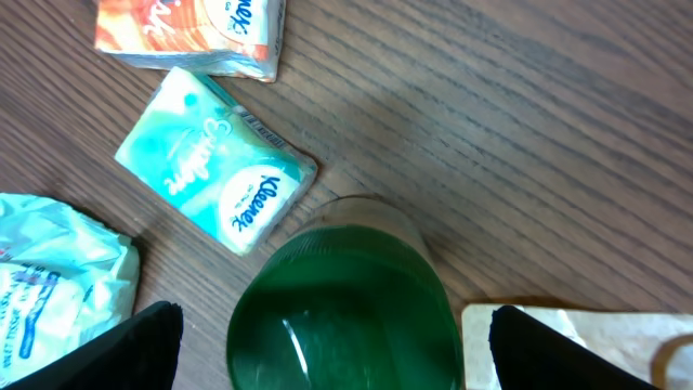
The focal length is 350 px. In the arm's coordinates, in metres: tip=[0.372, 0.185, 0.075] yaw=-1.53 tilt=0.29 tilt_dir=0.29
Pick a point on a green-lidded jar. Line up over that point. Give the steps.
Green-lidded jar: at (342, 325)
Where the gripper would land: (342, 322)
Offset right in the picture ~ 0.001 m
Offset up in the picture ~ 0.006 m
Picture right, in the arm's axes = (cos(yaw), sin(yaw)) = (cos(-1.53), sin(-1.53)) = (0.041, -0.999)
Picture up, in the arm's axes = (-sin(yaw), cos(yaw)) = (0.999, 0.041)
Move = offset right * picture right + offset up * picture up = 0.001 * (0.041, -0.999) + 0.006 * (0.999, 0.041) = (0.006, -0.001) m
Goal = tip + move = (0.372, 0.185) + (0.006, -0.001) = (0.378, 0.184) m
Length of the move = sqrt(0.006**2 + (-0.001)**2) = 0.006 m
Lined up already (within 0.02 m)? 0.006 < 0.02, so yes
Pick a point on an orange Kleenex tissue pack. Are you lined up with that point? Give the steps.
Orange Kleenex tissue pack: at (212, 37)
Where the gripper would land: (342, 322)
Offset right in the picture ~ -0.056 m
Offset up in the picture ~ 0.089 m
Picture right, in the arm's axes = (cos(yaw), sin(yaw)) = (cos(-1.53), sin(-1.53)) = (0.041, -0.999)
Picture up, in the arm's axes = (-sin(yaw), cos(yaw)) = (0.999, 0.041)
Move = offset right * picture right + offset up * picture up = -0.056 * (0.041, -0.999) + 0.089 * (0.999, 0.041) = (0.087, 0.060) m
Goal = tip + move = (0.372, 0.185) + (0.087, 0.060) = (0.459, 0.245) m
Length of the move = sqrt(0.087**2 + 0.060**2) = 0.106 m
Lined up (within 0.02 m)? 0.106 >= 0.02, so no
